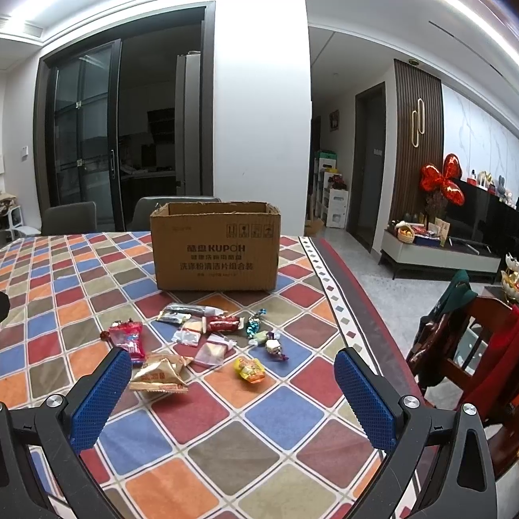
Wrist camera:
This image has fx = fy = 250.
(1) If I want a cropped picture showing the dark red bar without the red packet at [127, 339], should I cut from the left or right side?
Solution: left
(2) Should a person facing the camera turn left to look at the red packet at [127, 339]?
Solution: no
(3) With x growing to the right, is centre_x minus the tan packet at [159, 373]'s x greater than zero?
Solution: yes
